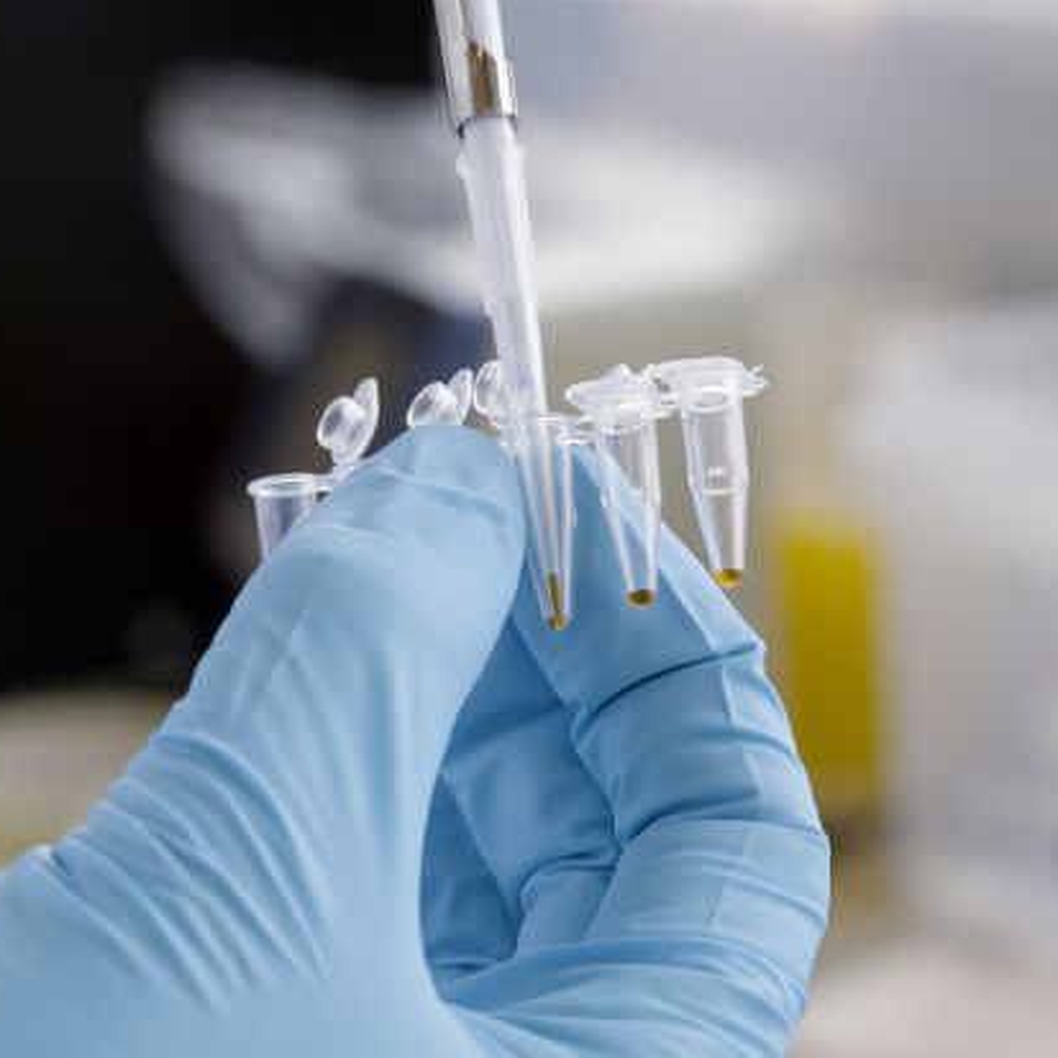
Query: how far away is the microcentrifuge tube located at 628,470 from the camera in this shot
A: 67.5 centimeters
B: 31.7 centimeters
Result: B
Query: how far away is point 370,470 from the camera in this shot
A: 31.6 centimeters
B: 168.5 centimeters
C: 96.5 centimeters
D: 55.2 centimeters
Result: A
Query: how far away is point 96,844 from the camera in this shot
A: 14.7 centimeters
B: 28.6 centimeters
Result: B
Query: how far away is point 447,423 from the camera in this shot
A: 79.5 centimeters
B: 50.6 centimeters
C: 32.2 centimeters
D: 125.0 centimeters
Result: C
Query: how far away is point 178,833 from the camera in this shot
A: 137.5 centimeters
B: 28.9 centimeters
C: 63.0 centimeters
D: 299.7 centimeters
Result: B
Query: Not the pixel distance, the real one: how far is point 447,423 from point 178,833?
A: 5.1 centimeters
B: 9.7 centimeters
Result: A
